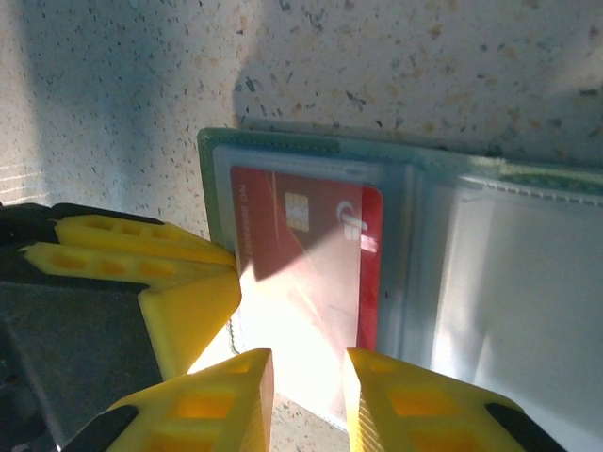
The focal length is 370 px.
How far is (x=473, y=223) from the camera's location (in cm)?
8.8

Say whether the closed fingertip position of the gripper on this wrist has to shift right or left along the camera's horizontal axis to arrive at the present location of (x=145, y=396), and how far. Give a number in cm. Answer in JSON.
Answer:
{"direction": "left", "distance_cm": 3.0}

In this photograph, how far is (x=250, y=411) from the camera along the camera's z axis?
0.062 metres

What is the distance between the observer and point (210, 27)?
0.124 metres

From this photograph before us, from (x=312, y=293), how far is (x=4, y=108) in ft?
1.121

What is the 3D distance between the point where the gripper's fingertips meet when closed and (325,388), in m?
0.040

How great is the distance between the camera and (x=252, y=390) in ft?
0.225

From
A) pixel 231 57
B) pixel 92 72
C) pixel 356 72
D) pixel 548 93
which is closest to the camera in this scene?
pixel 548 93

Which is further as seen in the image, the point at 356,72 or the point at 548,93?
the point at 356,72

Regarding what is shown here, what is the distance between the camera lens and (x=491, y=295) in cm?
9.1

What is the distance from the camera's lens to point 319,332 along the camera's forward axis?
0.120m

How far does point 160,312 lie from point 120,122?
4.97 inches

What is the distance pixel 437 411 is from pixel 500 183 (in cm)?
5.0

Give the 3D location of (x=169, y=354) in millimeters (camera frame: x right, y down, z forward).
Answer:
(-39, 36, 106)

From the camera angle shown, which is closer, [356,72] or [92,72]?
[356,72]

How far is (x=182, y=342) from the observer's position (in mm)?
110

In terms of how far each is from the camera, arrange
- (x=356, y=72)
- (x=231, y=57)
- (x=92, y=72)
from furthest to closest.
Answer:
(x=92, y=72) > (x=231, y=57) > (x=356, y=72)

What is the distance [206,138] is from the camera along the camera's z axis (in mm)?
144

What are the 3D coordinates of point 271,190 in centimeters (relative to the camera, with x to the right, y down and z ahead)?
(-1.0, -1.2, 11.4)

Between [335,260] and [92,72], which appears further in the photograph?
[92,72]

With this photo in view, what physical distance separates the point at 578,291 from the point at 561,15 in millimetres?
55

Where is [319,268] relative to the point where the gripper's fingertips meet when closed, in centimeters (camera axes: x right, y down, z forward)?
(0.4, -2.3, 1.9)

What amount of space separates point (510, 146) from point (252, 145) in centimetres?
7.7

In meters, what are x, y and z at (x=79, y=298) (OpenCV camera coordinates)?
(-0.057, 0.017, 0.094)

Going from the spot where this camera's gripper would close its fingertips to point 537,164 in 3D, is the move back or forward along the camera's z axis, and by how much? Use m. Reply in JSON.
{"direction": "back", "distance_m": 0.017}

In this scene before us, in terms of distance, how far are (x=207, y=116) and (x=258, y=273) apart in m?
0.063

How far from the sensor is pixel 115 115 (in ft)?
0.611
